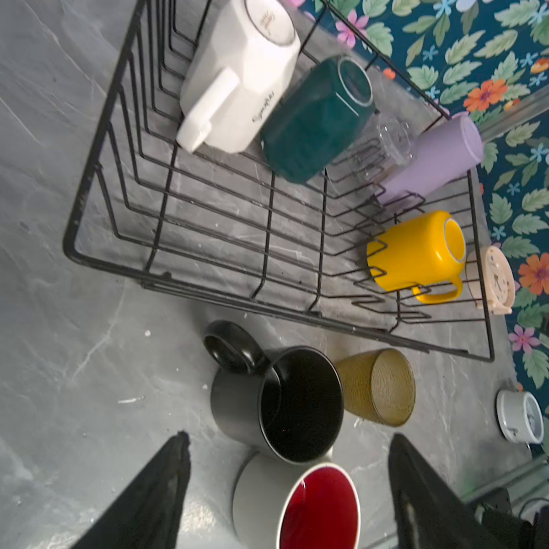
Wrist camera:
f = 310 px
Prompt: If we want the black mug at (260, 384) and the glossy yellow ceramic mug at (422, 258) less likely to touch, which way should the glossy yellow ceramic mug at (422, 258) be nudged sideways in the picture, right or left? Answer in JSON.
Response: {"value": "right"}

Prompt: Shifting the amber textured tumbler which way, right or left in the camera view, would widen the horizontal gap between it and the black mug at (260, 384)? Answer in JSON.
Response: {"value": "right"}

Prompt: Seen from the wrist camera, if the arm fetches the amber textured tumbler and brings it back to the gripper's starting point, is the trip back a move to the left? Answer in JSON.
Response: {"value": "yes"}

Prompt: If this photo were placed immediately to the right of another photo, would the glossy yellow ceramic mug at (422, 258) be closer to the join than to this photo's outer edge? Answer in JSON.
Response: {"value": "no"}

